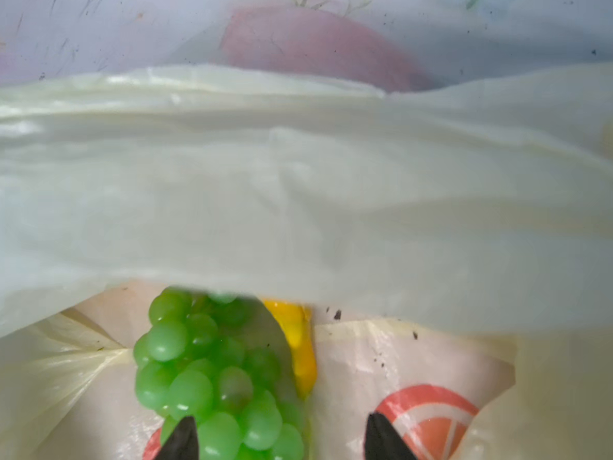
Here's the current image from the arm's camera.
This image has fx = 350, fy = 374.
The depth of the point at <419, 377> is 18.6 cm.
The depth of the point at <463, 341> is 18.6 cm.
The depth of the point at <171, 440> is 7.9 cm.
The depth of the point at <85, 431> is 19.8 cm.
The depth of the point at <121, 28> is 26.2 cm.
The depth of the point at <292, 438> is 15.1 cm.
